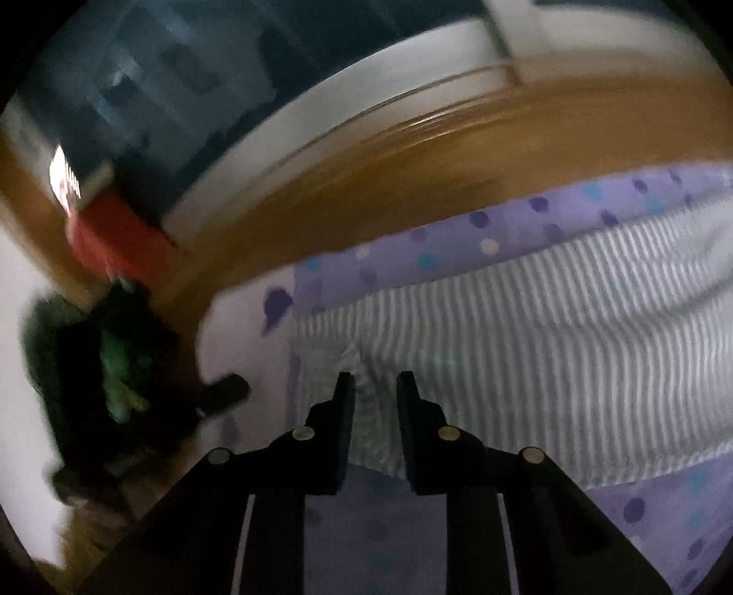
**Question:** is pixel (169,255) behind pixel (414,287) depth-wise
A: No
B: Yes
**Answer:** B

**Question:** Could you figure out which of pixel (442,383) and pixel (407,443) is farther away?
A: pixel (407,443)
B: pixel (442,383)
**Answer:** B

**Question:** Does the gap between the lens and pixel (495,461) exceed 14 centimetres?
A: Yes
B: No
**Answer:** B

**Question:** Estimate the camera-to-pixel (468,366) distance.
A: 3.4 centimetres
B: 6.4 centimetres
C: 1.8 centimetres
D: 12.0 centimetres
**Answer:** D

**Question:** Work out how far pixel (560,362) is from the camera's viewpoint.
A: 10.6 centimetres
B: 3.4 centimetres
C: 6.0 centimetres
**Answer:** A

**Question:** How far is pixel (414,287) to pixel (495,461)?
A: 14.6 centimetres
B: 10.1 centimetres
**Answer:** B

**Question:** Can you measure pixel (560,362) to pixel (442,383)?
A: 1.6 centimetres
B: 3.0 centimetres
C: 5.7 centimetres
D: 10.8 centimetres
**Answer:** C

